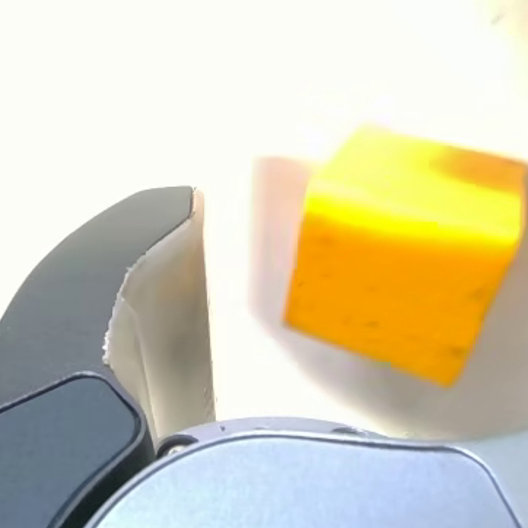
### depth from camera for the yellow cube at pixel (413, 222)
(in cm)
The depth is 10.3 cm.

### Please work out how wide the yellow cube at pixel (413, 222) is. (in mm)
The yellow cube at pixel (413, 222): about 37 mm.

